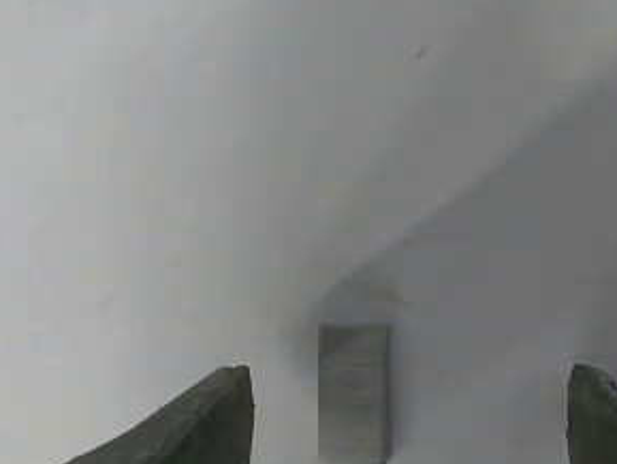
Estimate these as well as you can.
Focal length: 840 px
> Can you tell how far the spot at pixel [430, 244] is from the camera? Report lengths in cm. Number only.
15.9
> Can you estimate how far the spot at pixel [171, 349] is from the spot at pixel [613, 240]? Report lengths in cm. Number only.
8.9
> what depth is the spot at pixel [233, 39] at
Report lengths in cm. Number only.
17.1
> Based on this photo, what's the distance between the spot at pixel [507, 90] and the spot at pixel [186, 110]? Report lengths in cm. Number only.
6.4
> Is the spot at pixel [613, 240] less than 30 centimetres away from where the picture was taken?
yes
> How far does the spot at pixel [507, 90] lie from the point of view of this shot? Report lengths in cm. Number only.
15.6
